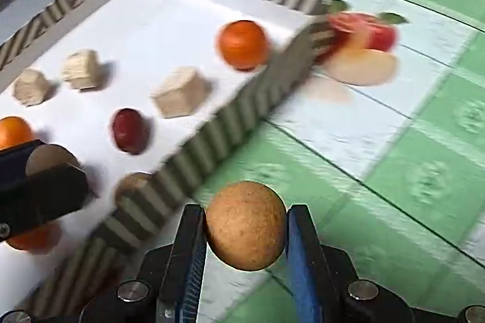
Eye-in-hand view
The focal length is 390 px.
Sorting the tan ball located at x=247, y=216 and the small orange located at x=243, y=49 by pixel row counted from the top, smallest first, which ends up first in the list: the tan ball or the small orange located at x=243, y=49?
The small orange.
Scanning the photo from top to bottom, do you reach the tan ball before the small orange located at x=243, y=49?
No.
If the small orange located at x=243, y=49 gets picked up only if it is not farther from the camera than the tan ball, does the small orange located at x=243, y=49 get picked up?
No.
